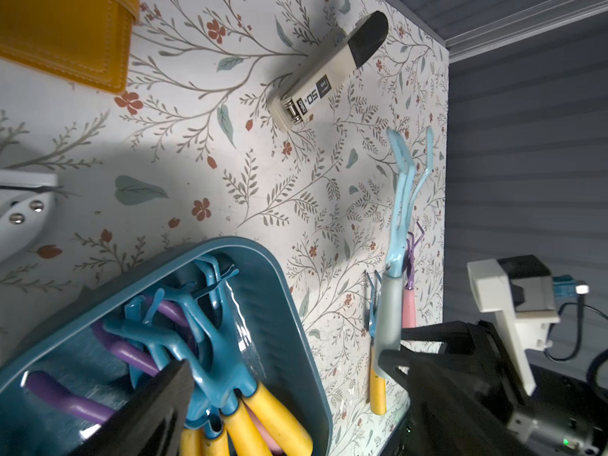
Order the spot at x=504, y=105 and the spot at x=117, y=392 by distance to the camera: which is closest?
The spot at x=117, y=392.
Order the spot at x=523, y=110 and the spot at x=14, y=420 by distance to the camera: which is closest?
The spot at x=14, y=420.
Order the spot at x=426, y=270 and the spot at x=219, y=212 by distance to the camera: which is closest?
The spot at x=219, y=212.
Work out how far the spot at x=35, y=20 is from the camera's viewpoint.
About 0.116 m.
